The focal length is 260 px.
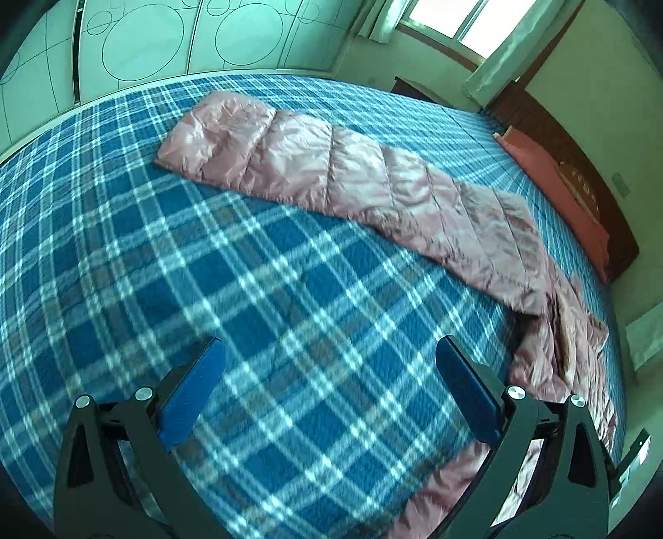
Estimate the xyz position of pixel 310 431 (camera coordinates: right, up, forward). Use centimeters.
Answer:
(-1.0, -8.1, 11.0)

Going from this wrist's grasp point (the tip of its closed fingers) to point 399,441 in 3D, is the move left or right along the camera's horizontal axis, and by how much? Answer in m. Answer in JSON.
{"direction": "right", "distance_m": 0.040}

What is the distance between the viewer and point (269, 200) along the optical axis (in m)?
0.17

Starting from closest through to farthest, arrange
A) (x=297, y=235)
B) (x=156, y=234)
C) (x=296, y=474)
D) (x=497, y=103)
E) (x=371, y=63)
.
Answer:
1. (x=296, y=474)
2. (x=156, y=234)
3. (x=297, y=235)
4. (x=497, y=103)
5. (x=371, y=63)

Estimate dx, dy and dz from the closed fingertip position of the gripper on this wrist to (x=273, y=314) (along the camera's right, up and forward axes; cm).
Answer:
(-3.1, 1.0, 0.4)

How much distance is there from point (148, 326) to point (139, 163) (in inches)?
5.09

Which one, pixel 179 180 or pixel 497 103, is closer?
pixel 179 180

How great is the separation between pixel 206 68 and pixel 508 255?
1.84m

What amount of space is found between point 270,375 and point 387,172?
187mm

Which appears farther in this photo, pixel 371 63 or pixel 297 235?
pixel 371 63

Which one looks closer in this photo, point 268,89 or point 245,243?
point 245,243

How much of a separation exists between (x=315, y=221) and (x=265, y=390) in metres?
0.12

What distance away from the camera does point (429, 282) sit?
193 millimetres

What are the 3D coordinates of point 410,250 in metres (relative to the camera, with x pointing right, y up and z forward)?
(0.064, 0.015, 0.200)

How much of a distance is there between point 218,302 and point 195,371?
1.97 inches

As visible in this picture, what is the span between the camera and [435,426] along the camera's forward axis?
0.13 m

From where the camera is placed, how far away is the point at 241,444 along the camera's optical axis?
3.72 inches

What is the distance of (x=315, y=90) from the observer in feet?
1.05

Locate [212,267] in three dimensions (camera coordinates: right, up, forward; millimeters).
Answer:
(-66, 1, 133)

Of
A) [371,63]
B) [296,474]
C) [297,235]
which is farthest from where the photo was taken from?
[371,63]

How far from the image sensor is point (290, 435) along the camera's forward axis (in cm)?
10.5

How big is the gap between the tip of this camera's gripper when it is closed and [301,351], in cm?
1.7

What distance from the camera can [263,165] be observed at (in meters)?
0.16

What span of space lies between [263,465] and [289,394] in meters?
0.04

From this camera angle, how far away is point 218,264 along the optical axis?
0.14 meters

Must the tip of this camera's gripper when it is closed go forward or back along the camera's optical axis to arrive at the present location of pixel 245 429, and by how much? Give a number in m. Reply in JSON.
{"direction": "back", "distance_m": 0.032}

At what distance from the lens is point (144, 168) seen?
0.471ft
